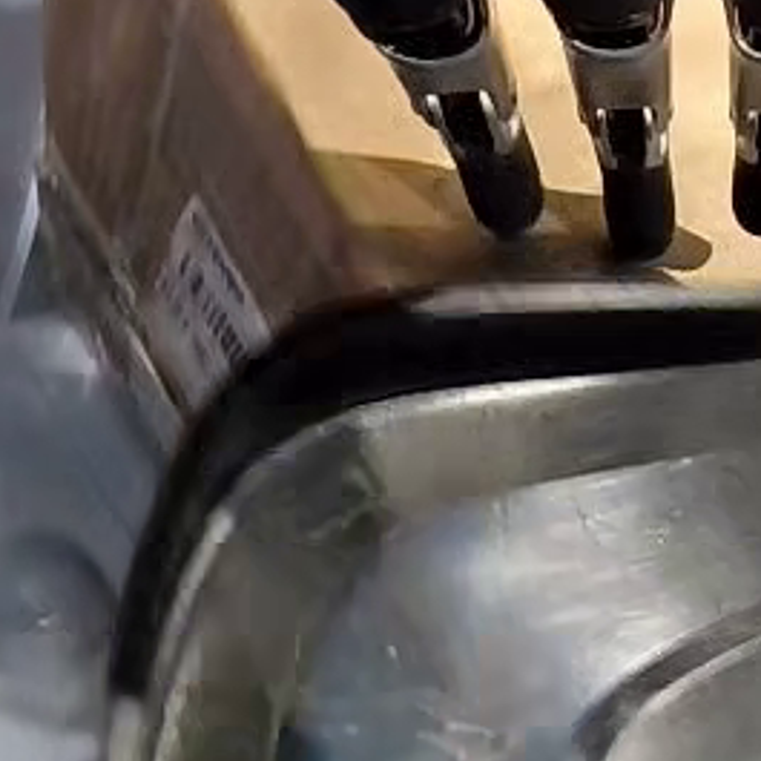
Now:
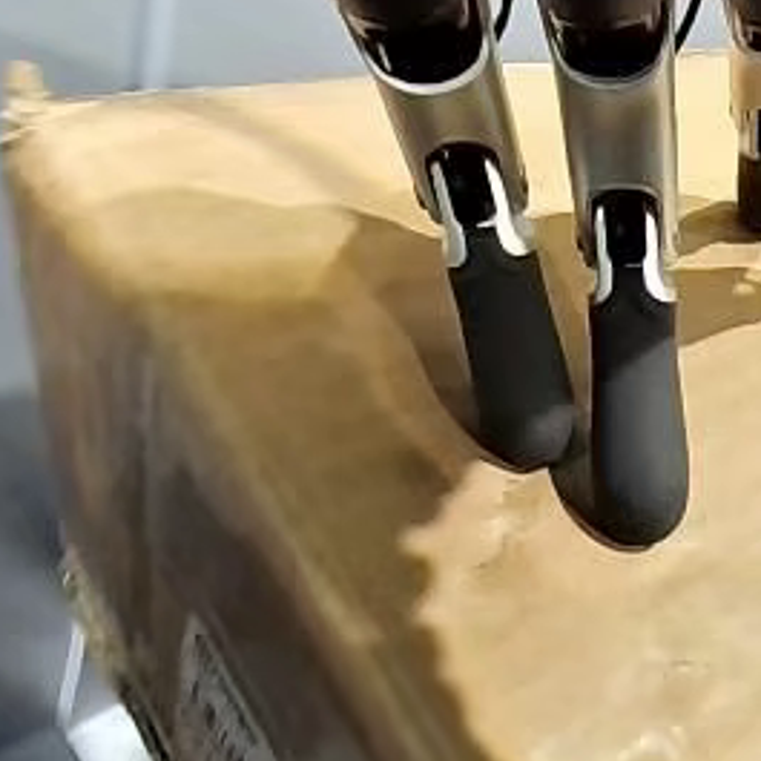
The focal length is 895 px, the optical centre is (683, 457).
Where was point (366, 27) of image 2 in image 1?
on the gripper
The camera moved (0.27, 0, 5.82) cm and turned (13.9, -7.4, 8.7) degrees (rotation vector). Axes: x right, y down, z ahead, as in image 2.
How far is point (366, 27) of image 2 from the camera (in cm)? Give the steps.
Same point in image 1: it moves with the camera, so can't triangulate
Depth ~ 11.5 cm
